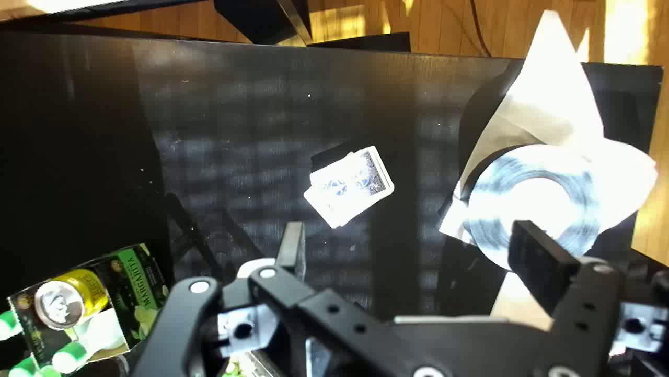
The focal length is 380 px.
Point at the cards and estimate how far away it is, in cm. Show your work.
Pixel: (348, 188)
Edge pixels: (313, 208), (382, 162)
Span in pixels = sqrt((382 - 313)^2 + (208 - 162)^2) = 83 px
Real span: about 11.1 cm
Depth = focal length * real span / span in pixels = 380 * 11.1 / 83 = 50.8 cm
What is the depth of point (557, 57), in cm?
45.6
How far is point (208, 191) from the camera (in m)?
0.531
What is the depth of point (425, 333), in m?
0.092
